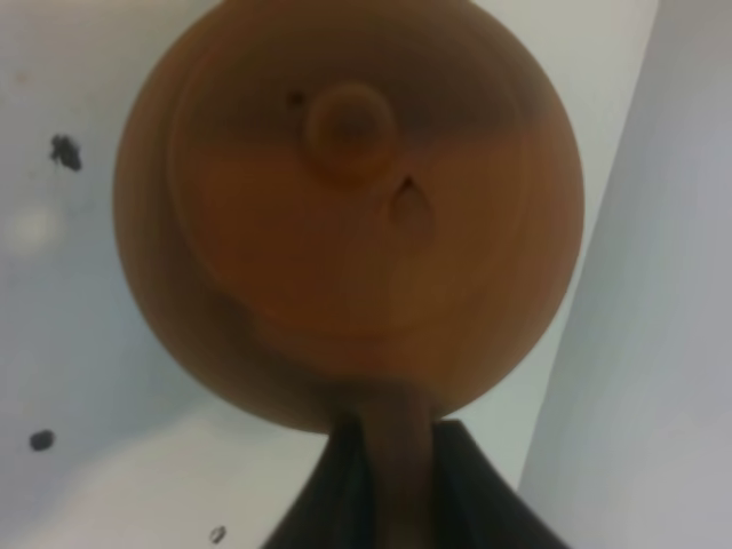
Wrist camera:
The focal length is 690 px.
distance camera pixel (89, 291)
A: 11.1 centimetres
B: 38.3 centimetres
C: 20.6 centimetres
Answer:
C
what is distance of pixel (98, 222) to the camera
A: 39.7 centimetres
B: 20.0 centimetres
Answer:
B
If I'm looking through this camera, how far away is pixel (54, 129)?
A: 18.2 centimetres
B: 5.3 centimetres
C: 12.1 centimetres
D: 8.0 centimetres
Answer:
A
